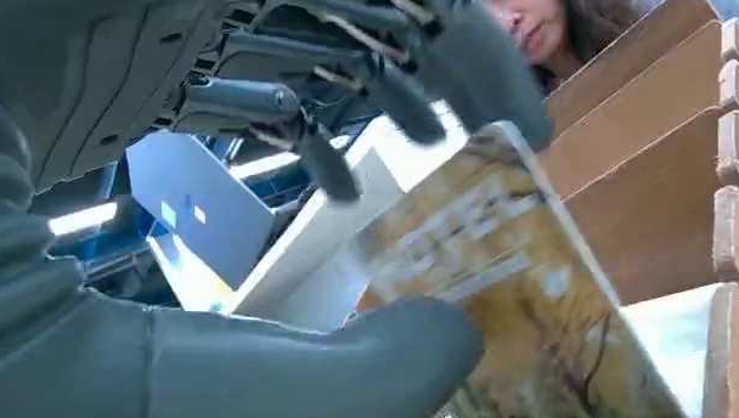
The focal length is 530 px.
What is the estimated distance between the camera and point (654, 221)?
12.9 cm

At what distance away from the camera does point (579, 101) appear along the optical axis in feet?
0.666

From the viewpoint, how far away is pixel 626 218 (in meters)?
0.134

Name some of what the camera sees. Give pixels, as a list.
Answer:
- card (508,294)

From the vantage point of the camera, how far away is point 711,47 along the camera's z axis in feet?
0.504

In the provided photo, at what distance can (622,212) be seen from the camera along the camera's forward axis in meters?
0.134

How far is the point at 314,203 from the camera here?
0.582m
